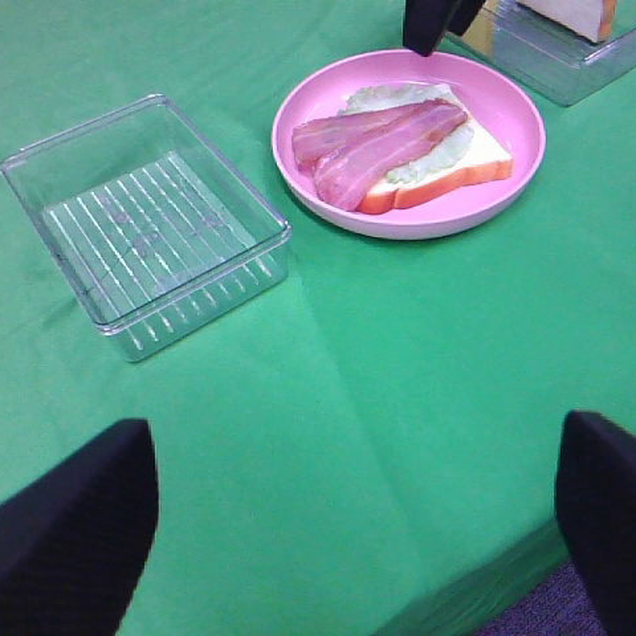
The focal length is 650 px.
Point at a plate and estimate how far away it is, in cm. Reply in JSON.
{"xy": [502, 106], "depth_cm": 54.2}
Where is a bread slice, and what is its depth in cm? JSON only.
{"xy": [592, 25], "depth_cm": 61.4}
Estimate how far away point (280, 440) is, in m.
0.386
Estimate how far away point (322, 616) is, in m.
0.328
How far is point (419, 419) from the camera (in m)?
0.392
